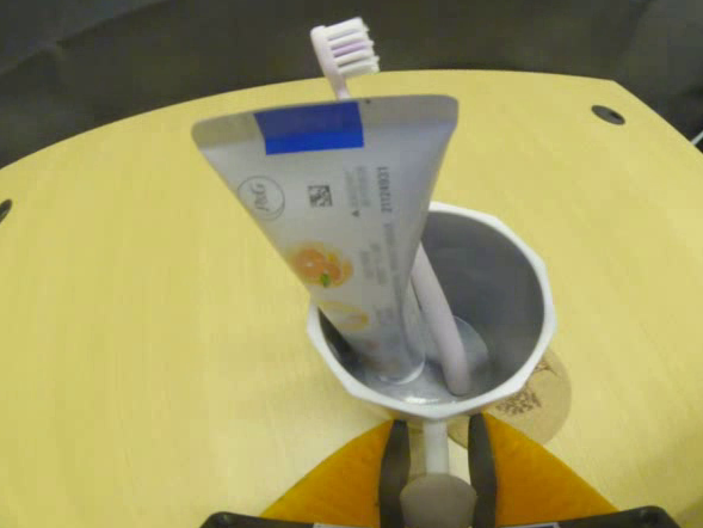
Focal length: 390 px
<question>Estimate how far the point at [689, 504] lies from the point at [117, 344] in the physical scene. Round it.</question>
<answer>I get 45 cm.</answer>
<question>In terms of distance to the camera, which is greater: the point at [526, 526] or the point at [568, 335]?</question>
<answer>That would be the point at [568, 335].</answer>
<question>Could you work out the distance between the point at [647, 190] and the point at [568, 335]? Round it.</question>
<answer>Close to 26 cm.</answer>
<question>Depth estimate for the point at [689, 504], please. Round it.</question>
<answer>Close to 14 cm.</answer>
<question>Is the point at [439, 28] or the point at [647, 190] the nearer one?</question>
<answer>The point at [647, 190], I think.</answer>
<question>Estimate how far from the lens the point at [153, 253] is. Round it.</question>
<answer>Depth: 30 cm.</answer>
